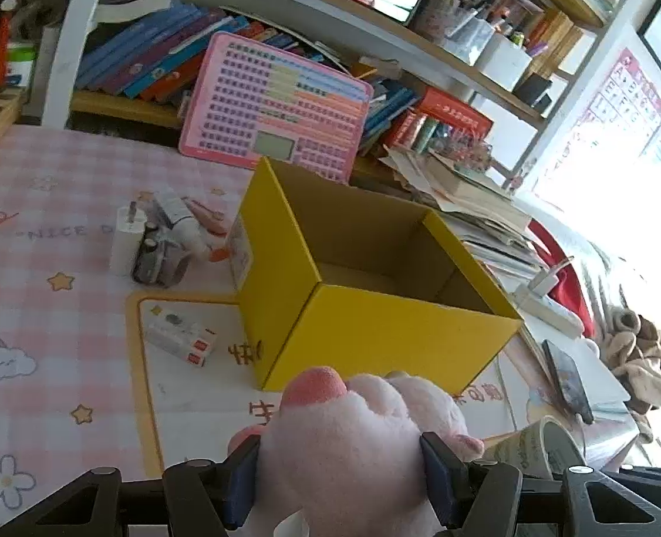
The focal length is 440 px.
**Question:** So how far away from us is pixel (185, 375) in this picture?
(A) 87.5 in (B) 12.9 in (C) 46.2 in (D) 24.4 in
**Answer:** B

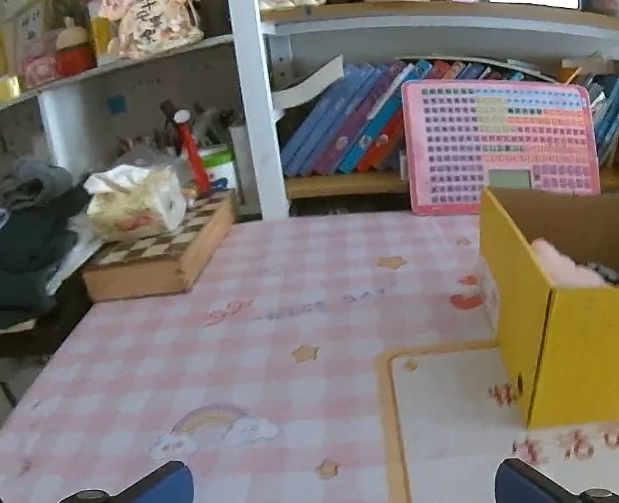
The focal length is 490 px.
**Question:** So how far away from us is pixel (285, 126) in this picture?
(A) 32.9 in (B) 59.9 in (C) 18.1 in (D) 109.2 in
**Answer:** A

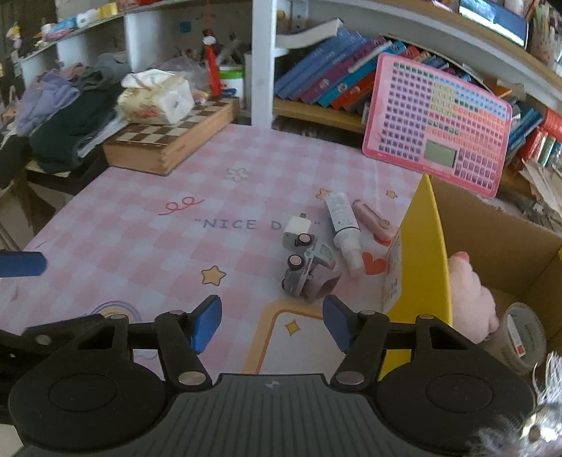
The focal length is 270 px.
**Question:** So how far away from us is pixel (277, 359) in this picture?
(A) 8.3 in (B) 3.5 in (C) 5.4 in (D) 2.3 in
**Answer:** A

